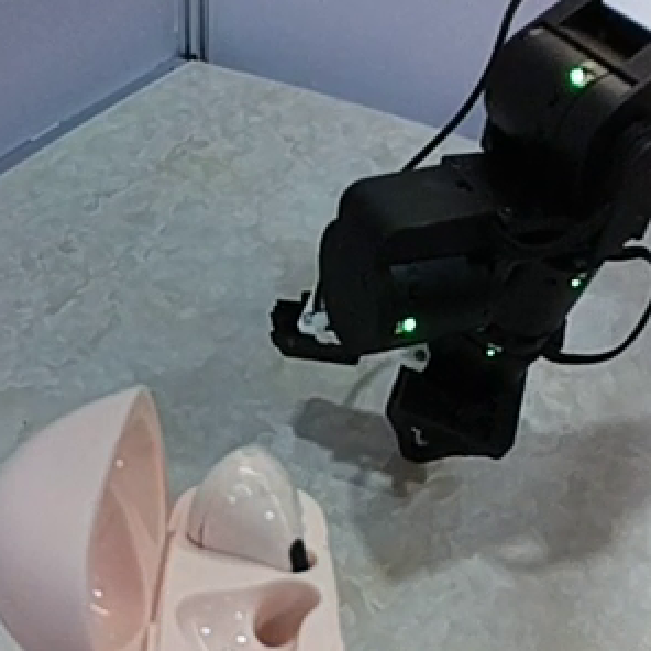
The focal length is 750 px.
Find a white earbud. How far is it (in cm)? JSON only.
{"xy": [247, 515], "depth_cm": 8.6}
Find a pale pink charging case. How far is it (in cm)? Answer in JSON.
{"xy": [100, 583], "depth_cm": 7.2}
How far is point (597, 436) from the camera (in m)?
0.474
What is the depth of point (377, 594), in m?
0.393
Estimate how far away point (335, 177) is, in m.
0.708
